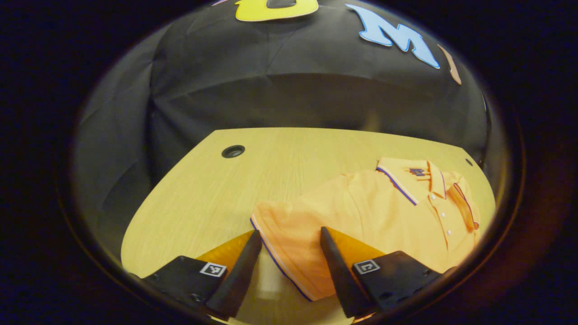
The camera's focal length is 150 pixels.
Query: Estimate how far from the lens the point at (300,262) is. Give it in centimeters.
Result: approximately 11.9 centimeters
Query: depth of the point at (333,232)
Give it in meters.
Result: approximately 0.128 meters
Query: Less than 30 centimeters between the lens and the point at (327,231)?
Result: yes
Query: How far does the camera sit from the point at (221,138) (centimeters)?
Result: approximately 38.5 centimeters
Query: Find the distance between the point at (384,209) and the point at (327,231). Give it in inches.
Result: approximately 3.9 inches
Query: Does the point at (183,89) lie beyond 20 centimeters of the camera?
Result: yes
